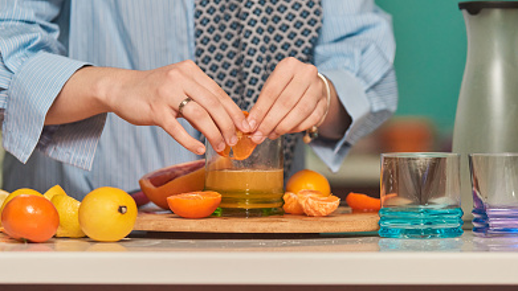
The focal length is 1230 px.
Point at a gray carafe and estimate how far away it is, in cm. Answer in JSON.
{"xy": [494, 87], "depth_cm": 147.7}
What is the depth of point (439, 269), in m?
1.218
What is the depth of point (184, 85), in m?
1.442
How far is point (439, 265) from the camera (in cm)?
121.8
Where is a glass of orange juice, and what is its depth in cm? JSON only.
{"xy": [247, 180], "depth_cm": 144.0}
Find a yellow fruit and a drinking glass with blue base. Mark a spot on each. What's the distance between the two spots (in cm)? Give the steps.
Yellow fruit: pixel (107, 214), depth ≈ 133.3 cm
Drinking glass with blue base: pixel (420, 196), depth ≈ 135.3 cm
Offset across the image ≈ 34.1 cm
Depth offset = 135.3 - 133.3 = 2.0 cm
Distance = sqrt(offset across the image^2 + depth offset^2) = sqrt(34.1^2 + 2.0^2) = 34.2 cm
